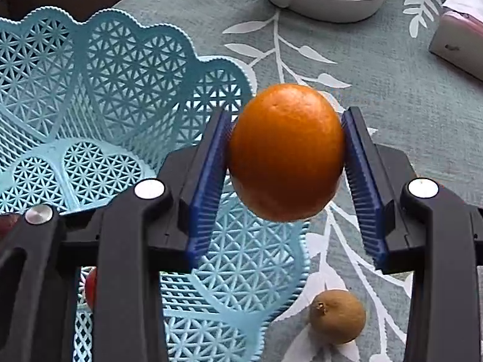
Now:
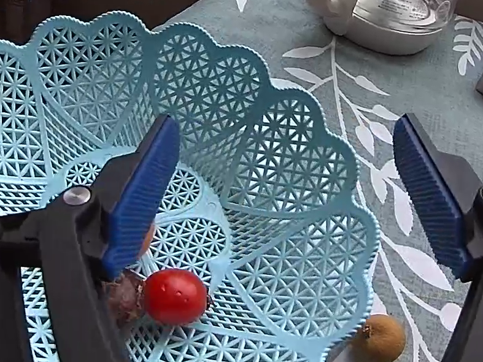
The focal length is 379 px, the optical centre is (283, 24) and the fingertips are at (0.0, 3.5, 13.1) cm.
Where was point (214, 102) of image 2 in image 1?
[146, 83]
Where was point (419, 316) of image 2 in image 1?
[382, 289]
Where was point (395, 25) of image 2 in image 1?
out of view
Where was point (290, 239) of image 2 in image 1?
[231, 213]
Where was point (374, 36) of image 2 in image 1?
[318, 5]
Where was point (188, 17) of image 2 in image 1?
[124, 4]
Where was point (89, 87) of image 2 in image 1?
[28, 84]
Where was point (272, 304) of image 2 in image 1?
[216, 280]
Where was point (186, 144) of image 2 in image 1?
[124, 129]
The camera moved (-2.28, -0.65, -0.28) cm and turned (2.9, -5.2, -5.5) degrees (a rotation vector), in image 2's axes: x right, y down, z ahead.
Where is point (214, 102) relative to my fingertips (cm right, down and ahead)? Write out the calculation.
Match in image 1: (146, 83)
Lens distortion: too large to triangulate
Depth by eye ≈ 21.9 cm
Right of the camera = (x - centre x) × depth / focal length = (214 - 283) × 21.9 / 379 = -4.0 cm
Down from the camera = (y - centre y) × depth / focal length = (102 - 24) × 21.9 / 379 = 4.5 cm
From the fingertips = (right, down, depth) - fingertips = (-4.0, 4.5, 21.9) - (0.0, 3.5, 13.1) = (-4.0, 1.0, 8.8) cm
If I closed now, would that point be between the fingertips? no
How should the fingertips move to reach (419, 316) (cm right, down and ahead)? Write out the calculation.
Match in image 1: (382, 289)
Lens distortion: too large to triangulate
Depth by eye ≈ 15.2 cm
Right of the camera ≈ 7.5 cm
Down from the camera ≈ 16.1 cm
From the fingertips = (right, down, depth) - fingertips = (7.5, 16.1, 15.2) - (0.0, 3.5, 13.1) = (7.5, 12.6, 2.1) cm
If I closed now, would that point be between the fingertips? no
